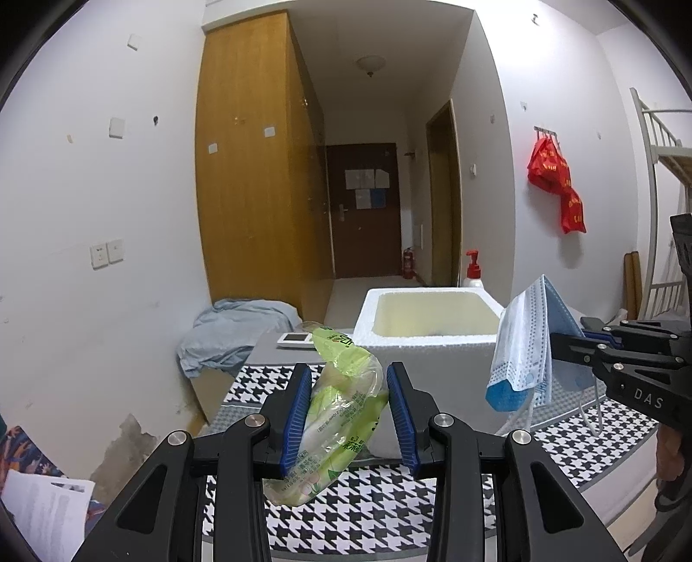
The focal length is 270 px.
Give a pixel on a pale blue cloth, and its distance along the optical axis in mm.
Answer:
(232, 332), 1206 mm

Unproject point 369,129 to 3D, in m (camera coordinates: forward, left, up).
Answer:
(3.359, -0.311, 2.539)

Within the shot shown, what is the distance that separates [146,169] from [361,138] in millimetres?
3325

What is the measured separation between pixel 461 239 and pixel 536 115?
4.128 feet

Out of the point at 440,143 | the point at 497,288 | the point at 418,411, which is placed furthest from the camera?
the point at 440,143

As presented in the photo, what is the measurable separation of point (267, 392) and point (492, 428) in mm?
349

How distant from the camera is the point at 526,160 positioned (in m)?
1.130

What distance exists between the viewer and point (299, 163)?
161.2cm

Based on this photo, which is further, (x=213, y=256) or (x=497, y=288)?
(x=497, y=288)

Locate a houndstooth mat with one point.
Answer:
[376,510]

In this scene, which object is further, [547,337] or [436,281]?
[436,281]

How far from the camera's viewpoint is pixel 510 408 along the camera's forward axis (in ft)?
0.355

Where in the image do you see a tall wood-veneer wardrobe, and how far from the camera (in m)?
(254,164), 1.276 m

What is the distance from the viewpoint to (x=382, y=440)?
266 mm

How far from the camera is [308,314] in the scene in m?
1.743

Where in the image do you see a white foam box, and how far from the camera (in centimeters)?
(427, 342), 22.3 centimeters

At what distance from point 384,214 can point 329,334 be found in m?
3.928

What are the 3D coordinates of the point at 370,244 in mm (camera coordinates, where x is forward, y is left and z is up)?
(3936, -341, 843)

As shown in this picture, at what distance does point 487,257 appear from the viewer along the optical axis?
1.667m

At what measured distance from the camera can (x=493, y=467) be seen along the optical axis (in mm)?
62

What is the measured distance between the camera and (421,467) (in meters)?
0.065
